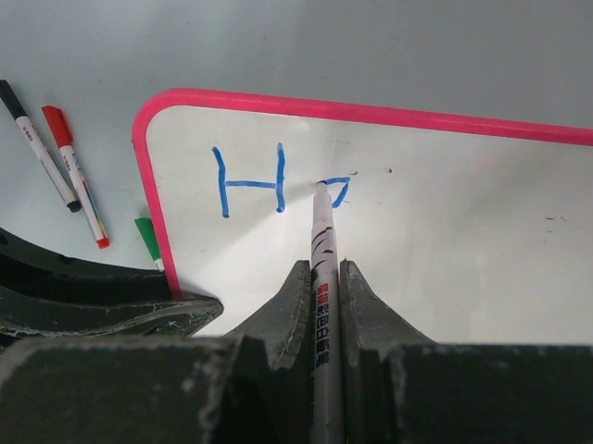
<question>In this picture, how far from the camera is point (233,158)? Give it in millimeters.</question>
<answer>Approximately 181 mm</answer>
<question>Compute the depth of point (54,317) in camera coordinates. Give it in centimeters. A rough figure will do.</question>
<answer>Approximately 18 cm</answer>
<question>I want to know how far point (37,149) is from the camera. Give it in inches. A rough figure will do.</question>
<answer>Approximately 15 in</answer>
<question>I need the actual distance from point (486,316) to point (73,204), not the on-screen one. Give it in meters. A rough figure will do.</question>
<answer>Approximately 0.36 m</answer>
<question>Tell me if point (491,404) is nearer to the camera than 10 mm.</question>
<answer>Nope</answer>
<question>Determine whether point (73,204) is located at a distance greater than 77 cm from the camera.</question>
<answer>Nope</answer>
